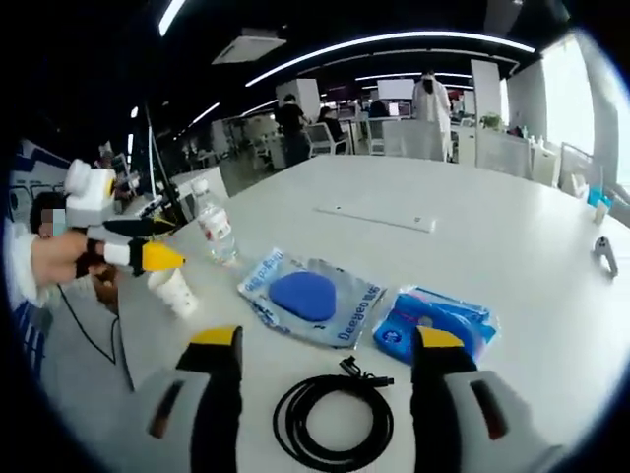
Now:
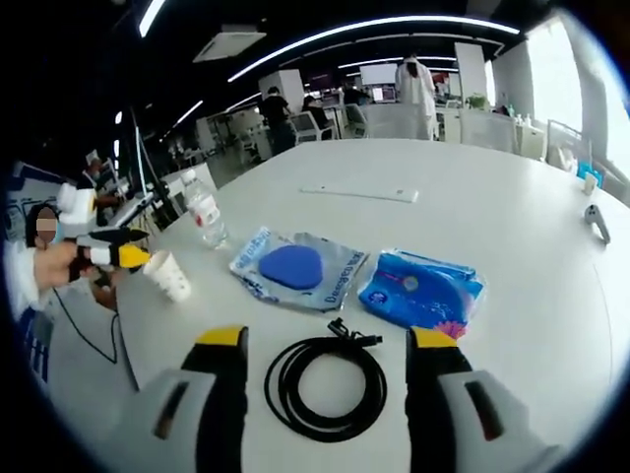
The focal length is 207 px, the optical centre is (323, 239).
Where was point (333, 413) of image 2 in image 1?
[339, 447]
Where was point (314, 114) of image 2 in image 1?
[329, 126]
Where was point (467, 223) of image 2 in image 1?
[483, 257]
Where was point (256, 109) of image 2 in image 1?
[272, 116]
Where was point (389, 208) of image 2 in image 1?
[406, 237]
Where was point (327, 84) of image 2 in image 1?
[344, 95]
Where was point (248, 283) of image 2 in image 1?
[258, 308]
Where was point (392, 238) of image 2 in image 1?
[408, 272]
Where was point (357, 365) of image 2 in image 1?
[367, 403]
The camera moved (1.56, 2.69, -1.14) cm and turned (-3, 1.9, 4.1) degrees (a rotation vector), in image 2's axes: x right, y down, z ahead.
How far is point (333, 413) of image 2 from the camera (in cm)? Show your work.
Same point in image 1: (339, 447)
Lens distortion: too large to triangulate
Estimated depth ≈ 14.1 cm
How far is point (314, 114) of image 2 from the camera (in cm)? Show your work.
Same point in image 1: (329, 126)
Lens distortion: too large to triangulate
Estimated depth ≈ 257.2 cm
